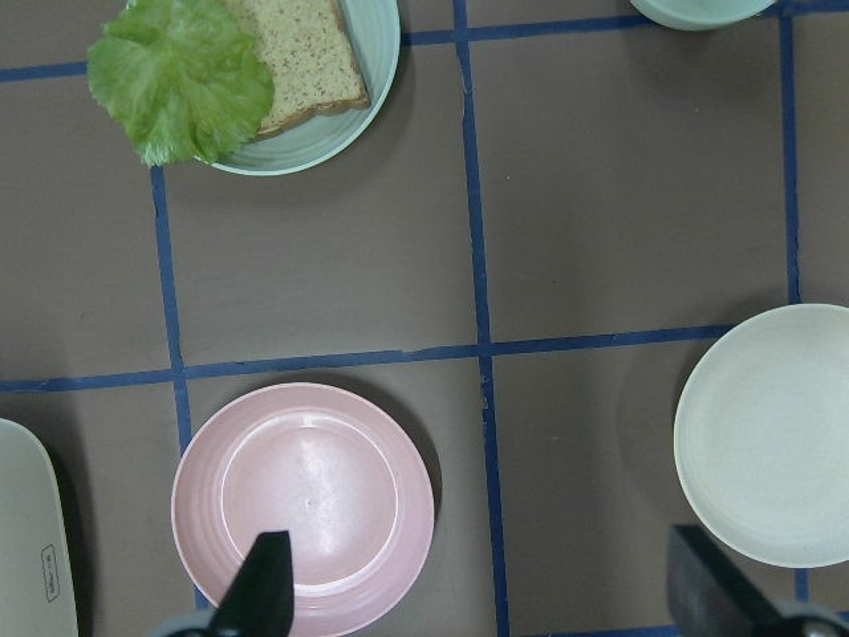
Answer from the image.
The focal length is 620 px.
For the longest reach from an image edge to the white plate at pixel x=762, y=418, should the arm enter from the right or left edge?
Left.
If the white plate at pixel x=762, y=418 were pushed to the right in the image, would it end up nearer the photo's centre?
No.
